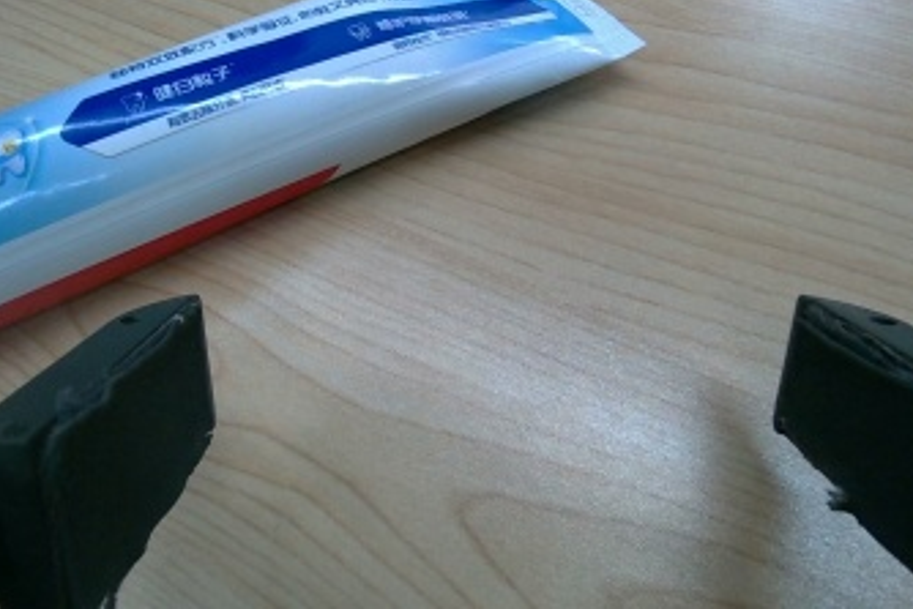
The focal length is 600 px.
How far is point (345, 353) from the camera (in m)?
0.120
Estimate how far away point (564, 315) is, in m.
0.120
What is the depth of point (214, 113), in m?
0.116
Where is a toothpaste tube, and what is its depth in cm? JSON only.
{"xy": [20, 208], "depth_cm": 10.8}
